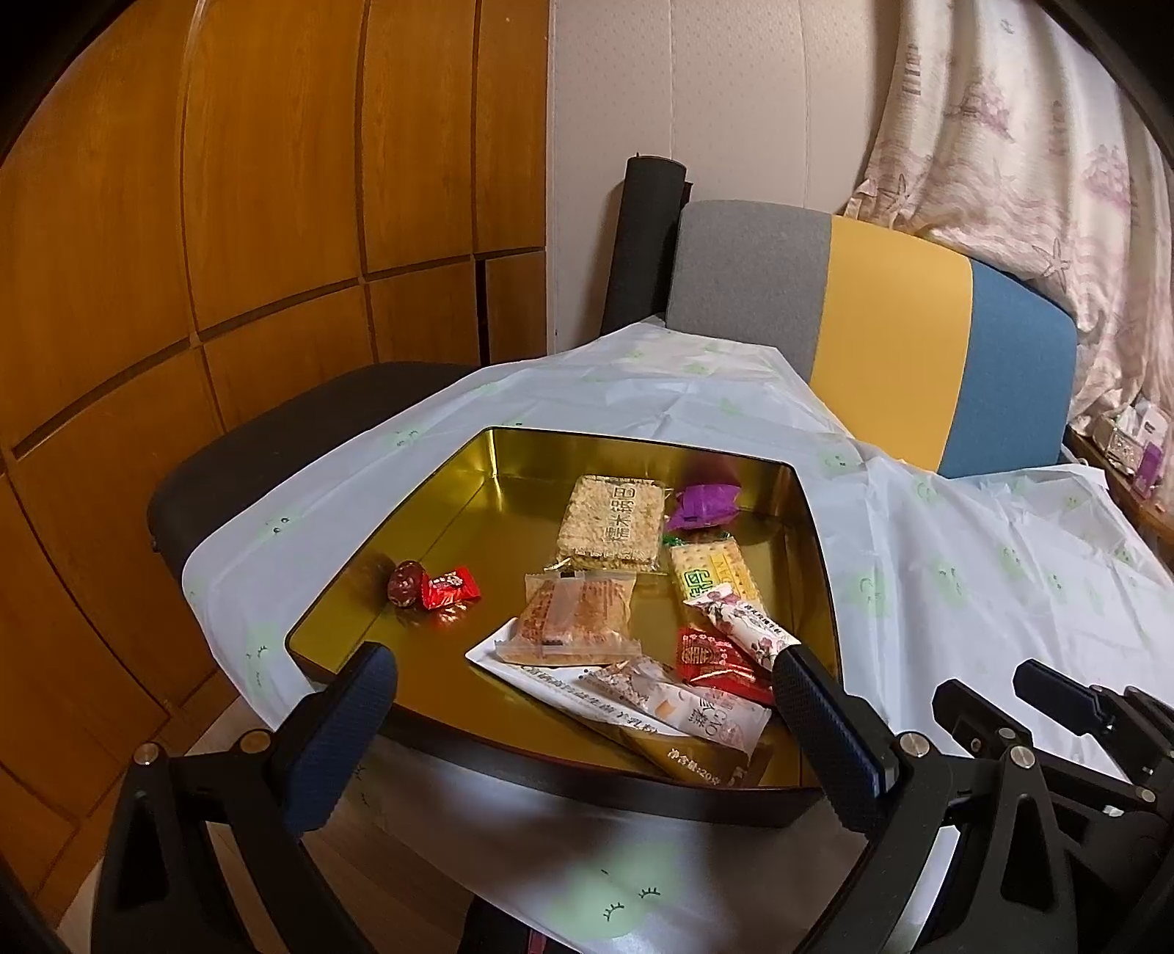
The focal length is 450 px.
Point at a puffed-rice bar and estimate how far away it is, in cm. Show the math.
Location: (610, 522)
Edge pixels: (566, 510), (662, 530)
Apparent size = √((662 - 566)² + (530 - 510)²) = 98 px
Real size ≈ 7.4 cm
Depth = focal length × real size / apparent size = 450 × 7.4 / 98 = 34.0 cm
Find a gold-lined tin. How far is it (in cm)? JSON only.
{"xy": [470, 470], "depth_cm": 38.7}
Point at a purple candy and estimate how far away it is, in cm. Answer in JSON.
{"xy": [705, 505], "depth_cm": 33.2}
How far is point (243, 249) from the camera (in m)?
0.493
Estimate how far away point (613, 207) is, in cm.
116.9
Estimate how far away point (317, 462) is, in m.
0.457
